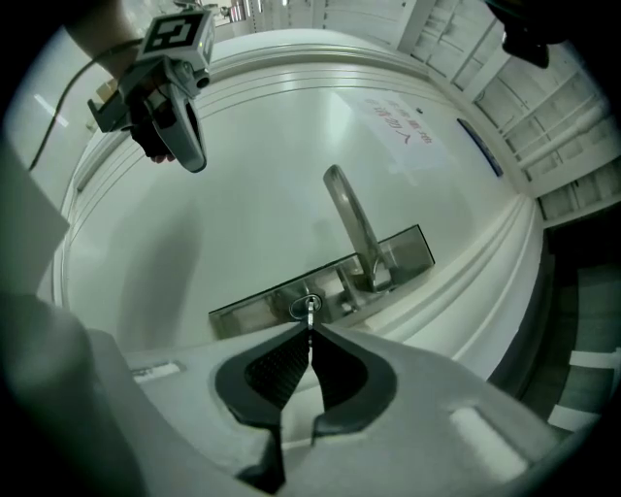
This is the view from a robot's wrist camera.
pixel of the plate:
(242,308)
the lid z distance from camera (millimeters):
Not in frame
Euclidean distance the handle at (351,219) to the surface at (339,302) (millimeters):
100
